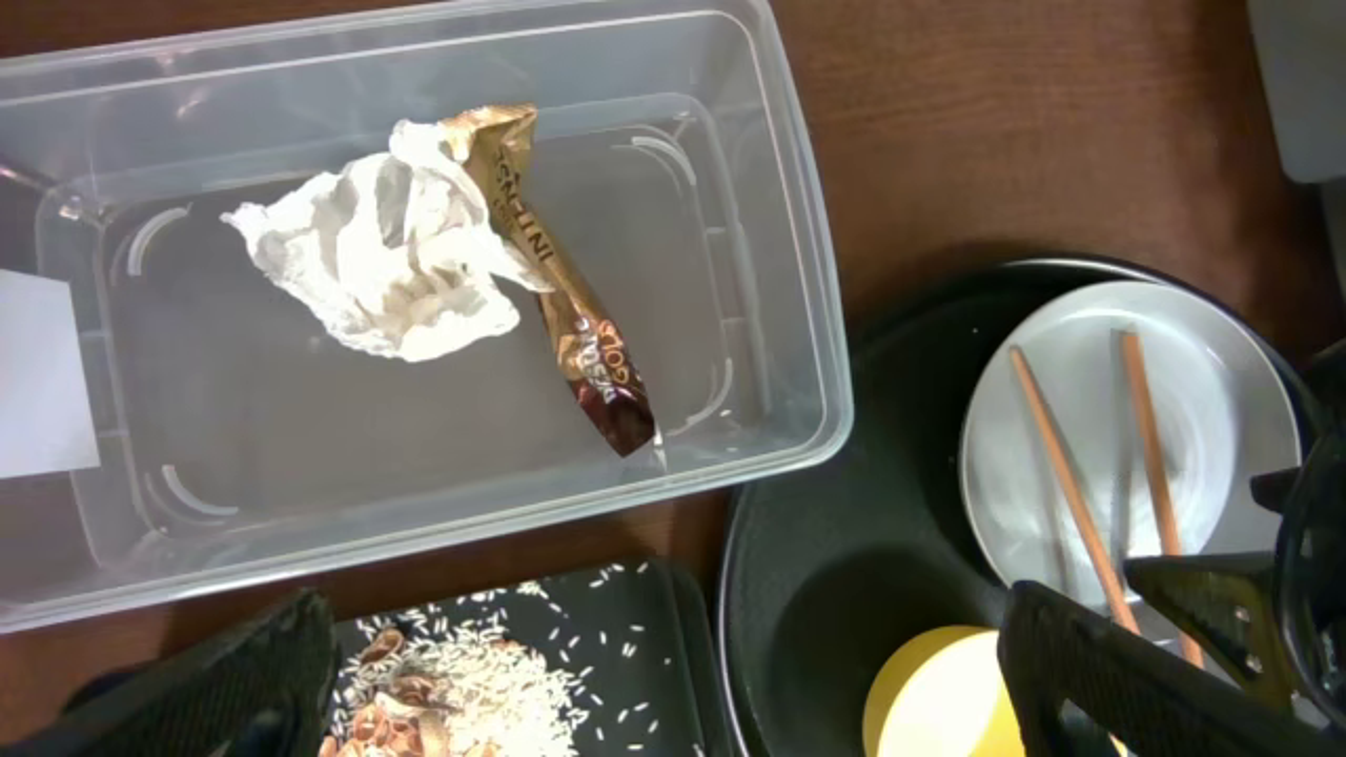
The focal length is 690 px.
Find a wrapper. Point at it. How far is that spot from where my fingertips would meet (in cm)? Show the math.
Where the fingertips would meet: at (668, 622), depth: about 9.5 cm
Wrapper: at (488, 133), depth: about 29.6 cm
Forward = object depth - fingertip depth = 29.6 - 9.5 = 20.1 cm
Right of the fingertips: about -8.0 cm
Down from the fingertips: about -14.1 cm
Total distance = sqrt(forward^2 + right^2 + down^2) = sqrt(20.1^2 + (-8.0)^2 + (-14.1)^2) = 25.8 cm
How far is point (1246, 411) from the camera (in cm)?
36.6
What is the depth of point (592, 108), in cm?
33.8
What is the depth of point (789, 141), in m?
0.256
